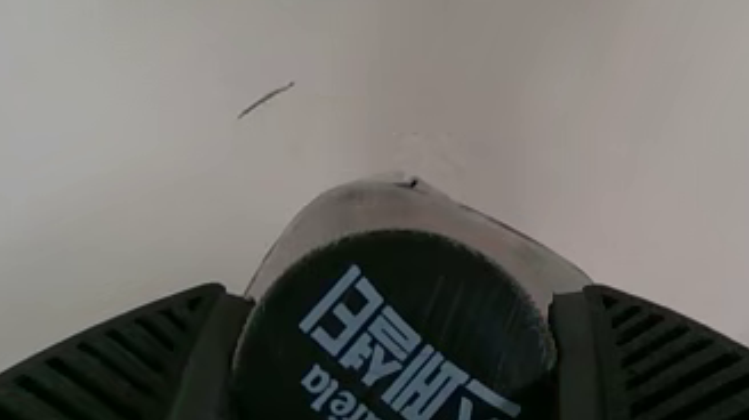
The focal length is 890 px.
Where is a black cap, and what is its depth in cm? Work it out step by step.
Location: (391, 373)
Opposite edges: (236, 393), (549, 393)
Span in pixels = 549 − 236 = 313 px
Physical span ≈ 3.8 cm
Depth = focal length × physical span ÷ span in pixels = 890 × 3.8 ÷ 313 = 10.8 cm
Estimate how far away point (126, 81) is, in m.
0.315
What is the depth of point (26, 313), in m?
0.296
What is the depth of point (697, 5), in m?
0.334
